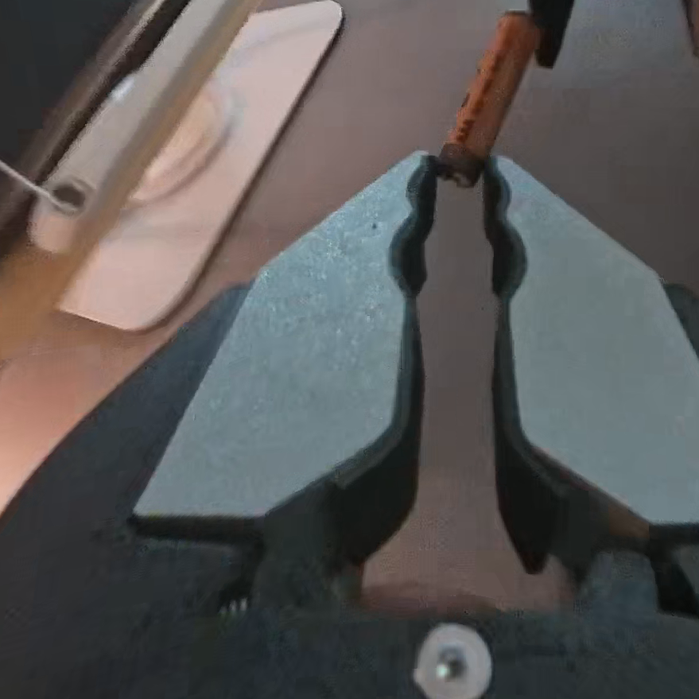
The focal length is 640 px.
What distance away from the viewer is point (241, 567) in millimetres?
69

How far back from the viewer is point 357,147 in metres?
0.302

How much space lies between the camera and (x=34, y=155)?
241 mm

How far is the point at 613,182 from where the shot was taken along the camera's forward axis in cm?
20.7

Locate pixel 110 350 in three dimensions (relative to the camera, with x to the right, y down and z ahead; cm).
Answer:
(-11.4, -0.6, 35.1)

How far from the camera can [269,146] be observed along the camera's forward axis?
0.347m

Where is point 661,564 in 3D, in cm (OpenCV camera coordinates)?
(3.1, 2.0, 6.3)

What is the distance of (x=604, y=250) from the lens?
0.095 metres

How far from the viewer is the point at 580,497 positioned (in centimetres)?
6.8

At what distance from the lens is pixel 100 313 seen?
364 millimetres

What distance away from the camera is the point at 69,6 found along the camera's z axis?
9.69 inches

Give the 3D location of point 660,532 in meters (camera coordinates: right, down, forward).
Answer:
(0.031, 0.017, 0.064)
